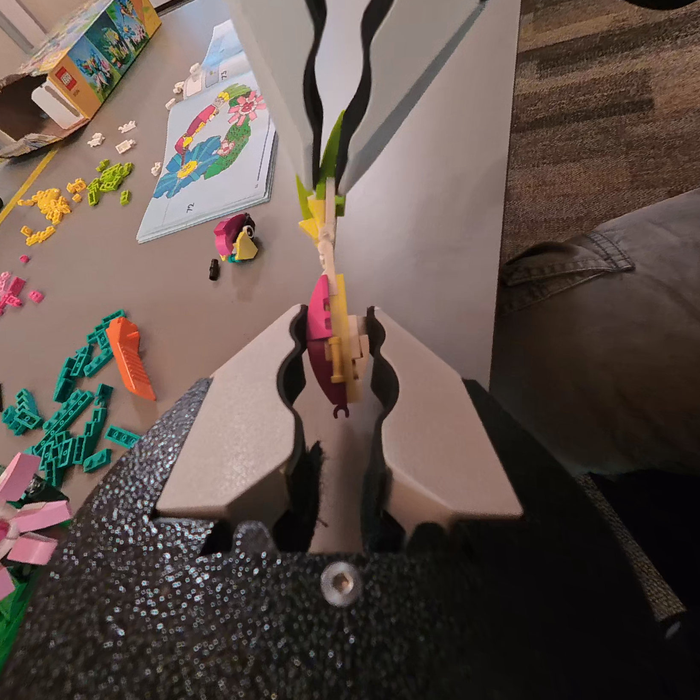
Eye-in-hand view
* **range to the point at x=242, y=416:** 8.2 cm
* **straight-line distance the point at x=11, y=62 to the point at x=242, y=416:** 489.7 cm
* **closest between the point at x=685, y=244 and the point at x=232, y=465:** the point at x=232, y=465
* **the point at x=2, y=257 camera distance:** 36.4 cm
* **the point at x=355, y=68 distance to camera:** 28.7 cm
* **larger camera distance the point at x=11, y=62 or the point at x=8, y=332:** the point at x=11, y=62
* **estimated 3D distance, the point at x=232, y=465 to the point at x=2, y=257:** 48.3 cm
